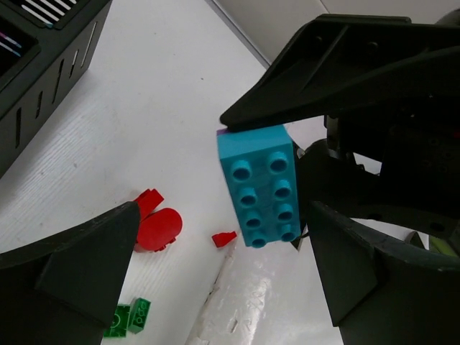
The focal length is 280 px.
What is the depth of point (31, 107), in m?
0.24
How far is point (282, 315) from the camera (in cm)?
44.8
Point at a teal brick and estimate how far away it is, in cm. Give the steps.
Location: (259, 183)
Edge pixels: (229, 191), (296, 183)
Span in pixels = sqrt((296 - 229)^2 + (191 - 183)^2) = 67 px
Actual span: about 3.0 cm
Depth = focal length * actual span / span in pixels = 280 * 3.0 / 67 = 12.5 cm
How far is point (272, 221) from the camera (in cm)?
13.8
